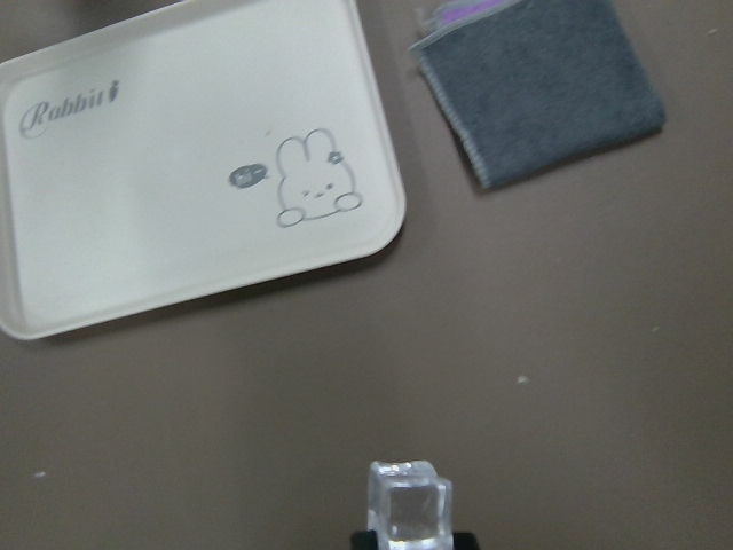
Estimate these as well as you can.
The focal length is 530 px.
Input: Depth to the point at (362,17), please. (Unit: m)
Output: approx. 0.379 m
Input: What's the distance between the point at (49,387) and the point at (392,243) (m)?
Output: approx. 0.263 m
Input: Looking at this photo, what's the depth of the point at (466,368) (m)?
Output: approx. 0.330 m
